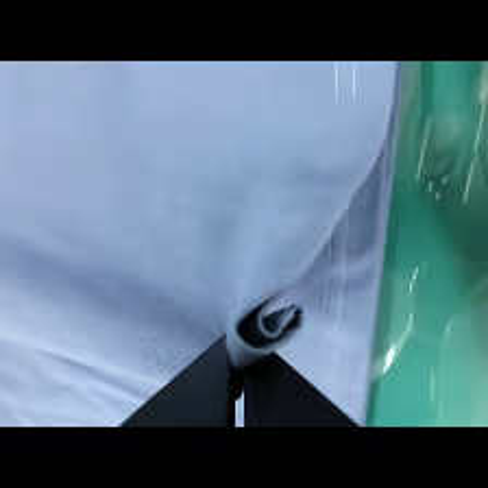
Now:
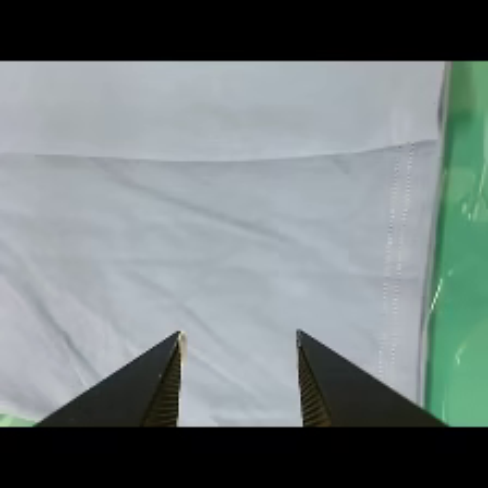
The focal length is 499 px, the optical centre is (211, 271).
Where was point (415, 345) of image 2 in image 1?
out of view
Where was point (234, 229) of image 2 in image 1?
hidden
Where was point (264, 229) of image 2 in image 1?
hidden
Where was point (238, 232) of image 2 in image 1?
hidden
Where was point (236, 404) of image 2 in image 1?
out of view
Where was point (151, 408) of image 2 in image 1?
on the gripper
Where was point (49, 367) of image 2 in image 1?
out of view
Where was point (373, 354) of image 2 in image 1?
out of view
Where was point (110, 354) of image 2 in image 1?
out of view
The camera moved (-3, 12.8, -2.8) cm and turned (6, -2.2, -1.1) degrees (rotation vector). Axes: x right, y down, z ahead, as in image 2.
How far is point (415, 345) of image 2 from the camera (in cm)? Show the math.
In image 1: out of view, so can't triangulate
Estimated depth: about 27.6 cm
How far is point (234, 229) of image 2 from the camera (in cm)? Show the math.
In image 1: hidden, so can't triangulate
Estimated depth: about 29.9 cm
